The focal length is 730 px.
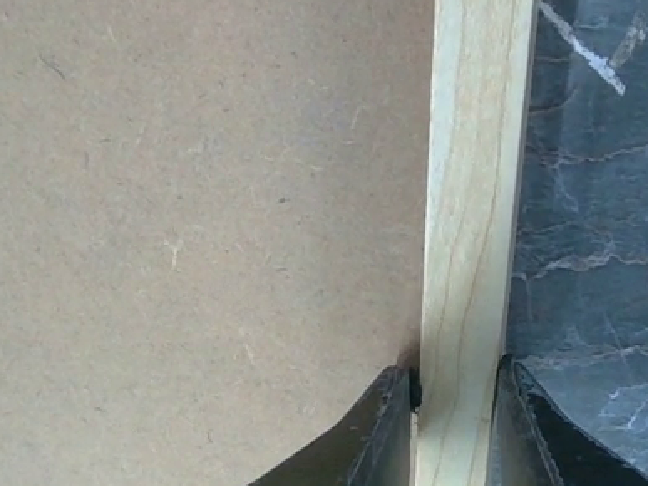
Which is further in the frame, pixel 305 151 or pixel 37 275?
pixel 37 275

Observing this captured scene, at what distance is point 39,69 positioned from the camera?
0.494 feet

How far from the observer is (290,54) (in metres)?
0.132

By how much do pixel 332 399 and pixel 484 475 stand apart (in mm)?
38

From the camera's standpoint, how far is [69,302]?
0.172 m

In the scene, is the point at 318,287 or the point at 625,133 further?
the point at 318,287

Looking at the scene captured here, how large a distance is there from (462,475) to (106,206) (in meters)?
0.095

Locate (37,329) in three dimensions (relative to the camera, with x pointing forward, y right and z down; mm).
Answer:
(179, -64, 20)

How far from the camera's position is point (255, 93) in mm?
137

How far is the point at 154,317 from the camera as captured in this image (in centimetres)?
16.6

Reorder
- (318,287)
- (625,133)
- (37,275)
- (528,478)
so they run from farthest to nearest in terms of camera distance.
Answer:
(37,275), (318,287), (625,133), (528,478)

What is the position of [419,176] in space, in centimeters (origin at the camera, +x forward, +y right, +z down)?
(13.3, 1.8, -1.2)

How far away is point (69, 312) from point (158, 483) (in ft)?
0.161

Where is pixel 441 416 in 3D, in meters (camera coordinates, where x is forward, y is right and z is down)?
(0.153, 0.025, 0.037)

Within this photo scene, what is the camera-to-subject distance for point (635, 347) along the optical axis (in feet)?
0.459

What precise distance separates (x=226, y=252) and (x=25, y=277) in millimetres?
50

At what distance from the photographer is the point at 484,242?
0.443 feet

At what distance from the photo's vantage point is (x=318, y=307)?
0.497 ft

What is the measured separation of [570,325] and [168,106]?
0.292 ft

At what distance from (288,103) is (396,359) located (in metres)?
0.056

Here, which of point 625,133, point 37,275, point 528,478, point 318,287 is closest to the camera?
point 528,478

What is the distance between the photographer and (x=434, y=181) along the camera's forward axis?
0.133 metres

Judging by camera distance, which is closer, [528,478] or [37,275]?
[528,478]
